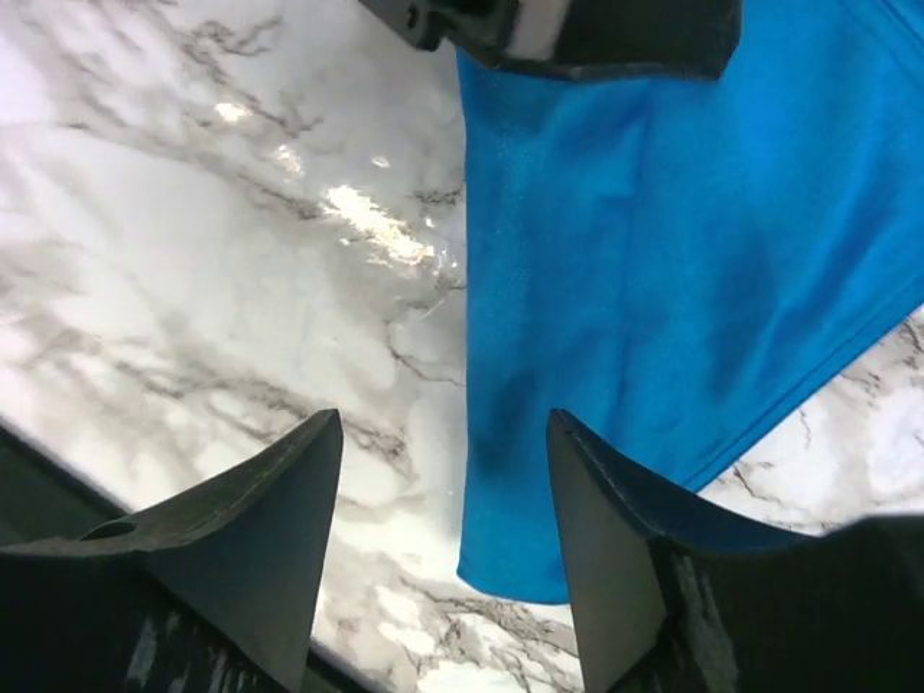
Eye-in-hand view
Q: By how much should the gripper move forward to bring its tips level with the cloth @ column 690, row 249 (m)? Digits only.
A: 0.061
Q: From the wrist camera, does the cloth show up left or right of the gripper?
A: right
